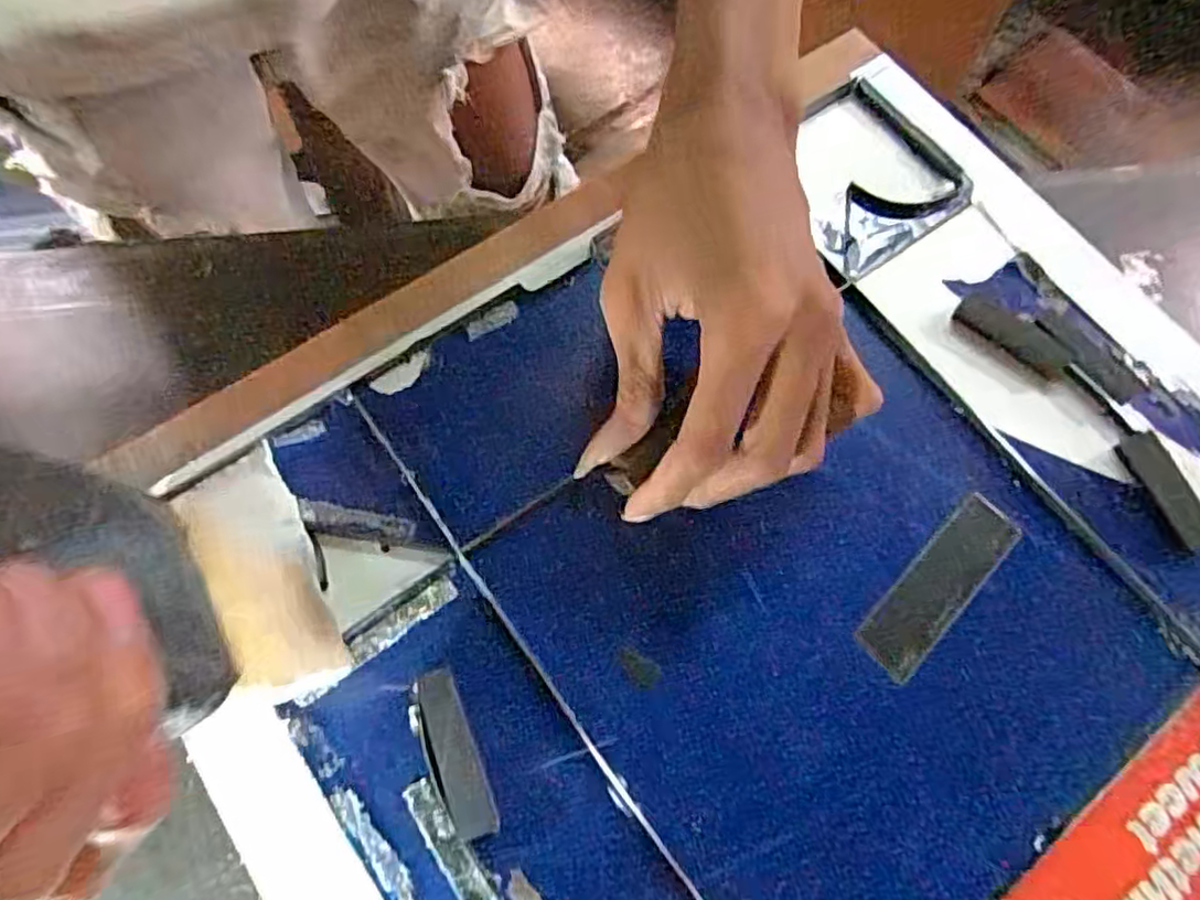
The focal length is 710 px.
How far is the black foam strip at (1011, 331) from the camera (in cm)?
30.4
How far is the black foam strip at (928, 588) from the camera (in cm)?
27.0
